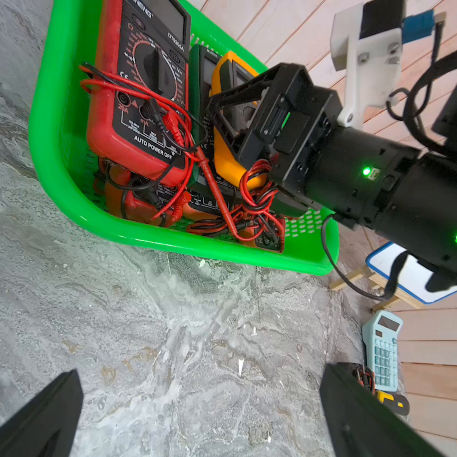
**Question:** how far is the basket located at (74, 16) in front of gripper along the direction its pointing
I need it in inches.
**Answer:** ~7.1 inches

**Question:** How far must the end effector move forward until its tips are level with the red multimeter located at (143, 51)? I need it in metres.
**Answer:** ~0.183 metres

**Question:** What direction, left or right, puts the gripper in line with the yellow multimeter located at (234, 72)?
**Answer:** Right

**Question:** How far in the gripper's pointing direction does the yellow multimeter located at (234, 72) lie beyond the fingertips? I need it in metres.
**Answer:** ~0.238 metres

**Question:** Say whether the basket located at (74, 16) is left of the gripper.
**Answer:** Yep

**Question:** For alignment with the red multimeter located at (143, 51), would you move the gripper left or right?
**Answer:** Left

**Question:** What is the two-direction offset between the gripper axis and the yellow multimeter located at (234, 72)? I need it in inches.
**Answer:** 1.3 inches right; 4.2 inches up

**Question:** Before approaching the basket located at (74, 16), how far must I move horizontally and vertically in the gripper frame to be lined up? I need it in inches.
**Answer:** 3.8 inches left; 5.4 inches up

